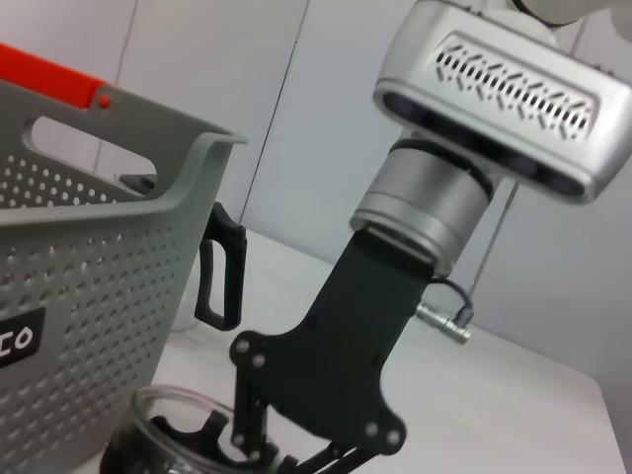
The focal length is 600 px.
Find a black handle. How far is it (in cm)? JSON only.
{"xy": [227, 232], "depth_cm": 49.9}
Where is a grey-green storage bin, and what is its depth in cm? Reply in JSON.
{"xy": [97, 256], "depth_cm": 26.3}
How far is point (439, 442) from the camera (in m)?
0.503
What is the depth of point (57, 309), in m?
0.253
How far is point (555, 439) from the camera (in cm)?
59.2
